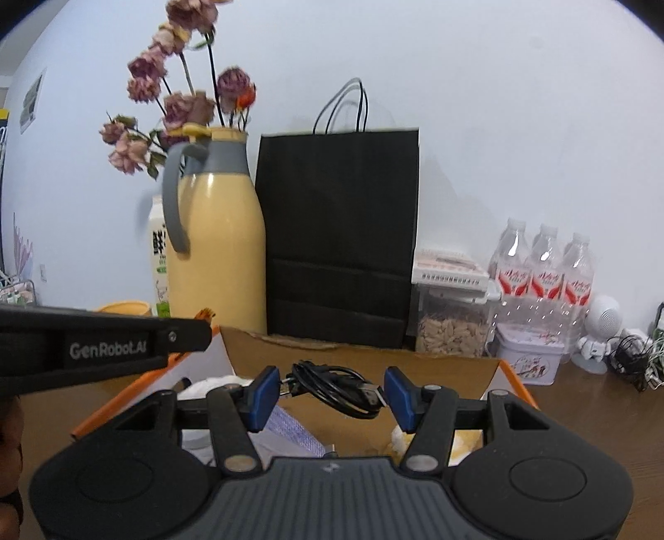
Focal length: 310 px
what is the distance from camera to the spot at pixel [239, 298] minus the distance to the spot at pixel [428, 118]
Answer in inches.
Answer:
Estimated -2.9 in.
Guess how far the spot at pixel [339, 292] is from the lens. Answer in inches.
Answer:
It's about 17.6 in away.
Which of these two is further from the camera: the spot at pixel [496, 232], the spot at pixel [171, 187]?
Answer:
The spot at pixel [496, 232] is the farther one.
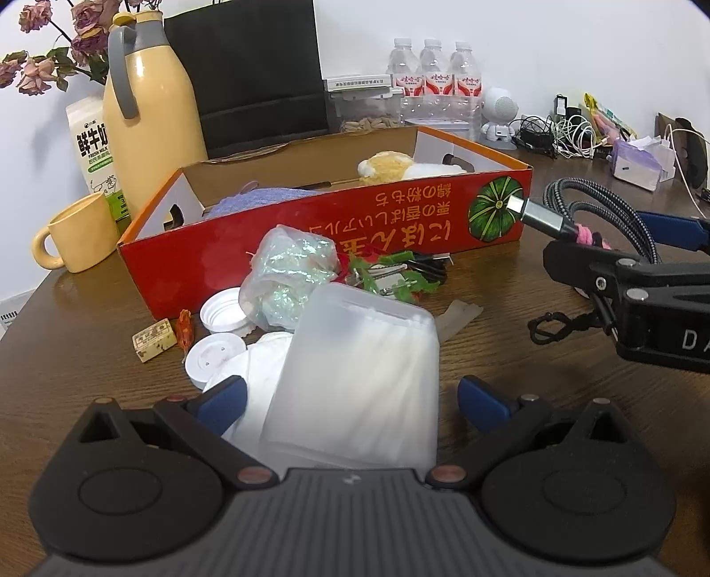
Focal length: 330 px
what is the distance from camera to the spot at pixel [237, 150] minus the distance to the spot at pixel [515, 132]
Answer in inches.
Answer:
Estimated -4.6 in.
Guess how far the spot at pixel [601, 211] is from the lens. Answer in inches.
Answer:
It's about 6.2 in away.
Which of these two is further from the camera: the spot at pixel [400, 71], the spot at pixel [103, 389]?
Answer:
The spot at pixel [400, 71] is the farther one.
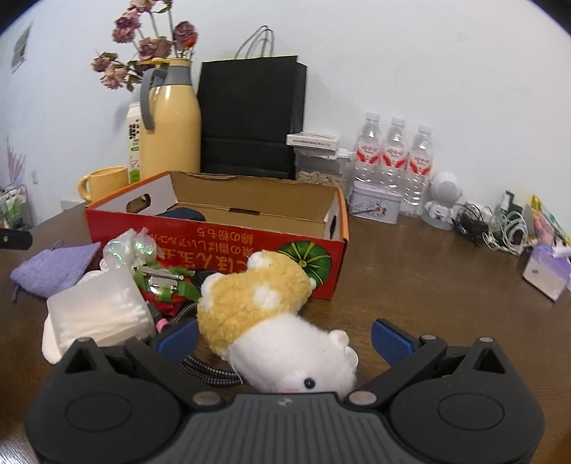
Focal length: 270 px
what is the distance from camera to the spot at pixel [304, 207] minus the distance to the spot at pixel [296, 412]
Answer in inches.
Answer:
Estimated 16.1 in.
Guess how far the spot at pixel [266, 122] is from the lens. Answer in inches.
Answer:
It's about 20.3 in away.
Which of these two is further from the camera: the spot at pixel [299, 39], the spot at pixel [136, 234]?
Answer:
The spot at pixel [299, 39] is the farther one.
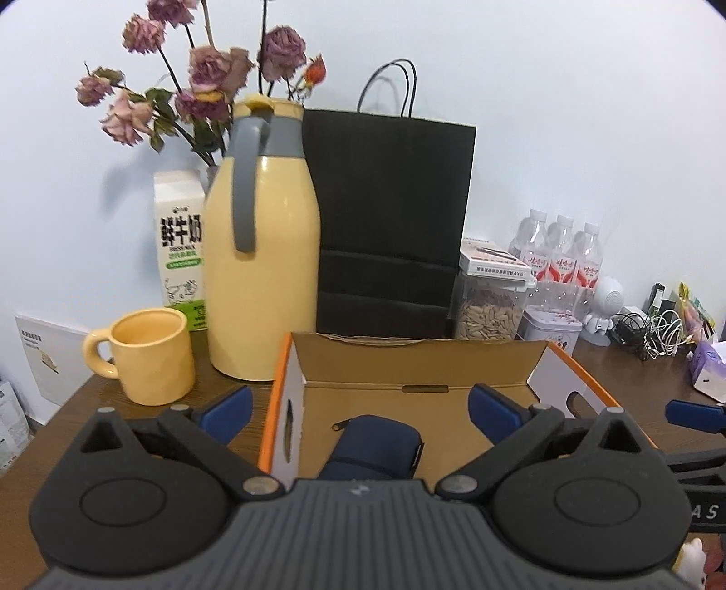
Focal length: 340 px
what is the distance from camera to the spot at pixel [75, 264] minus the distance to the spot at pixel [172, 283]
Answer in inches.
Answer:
Estimated 7.0 in.
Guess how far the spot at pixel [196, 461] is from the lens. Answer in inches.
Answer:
It's about 2.6 in away.
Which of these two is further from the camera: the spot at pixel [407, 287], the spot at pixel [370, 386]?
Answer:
The spot at pixel [407, 287] is the farther one.
